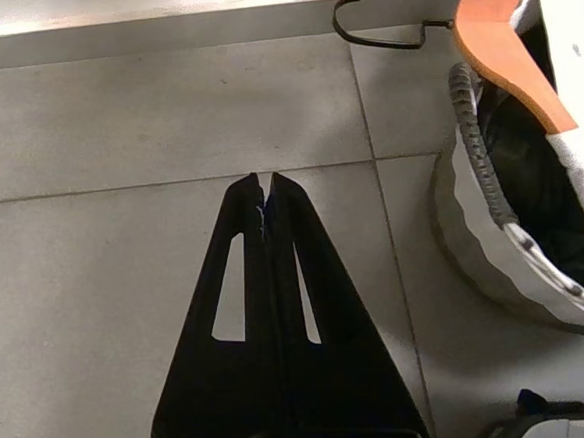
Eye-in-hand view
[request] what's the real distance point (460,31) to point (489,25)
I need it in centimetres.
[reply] 2.5 cm
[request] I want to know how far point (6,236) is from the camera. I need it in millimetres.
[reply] 676 mm
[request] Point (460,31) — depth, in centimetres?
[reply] 42.1 cm
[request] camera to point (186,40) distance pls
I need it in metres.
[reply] 0.773 m
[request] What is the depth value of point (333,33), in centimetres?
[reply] 81.6 cm
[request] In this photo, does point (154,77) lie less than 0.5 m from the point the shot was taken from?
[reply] No
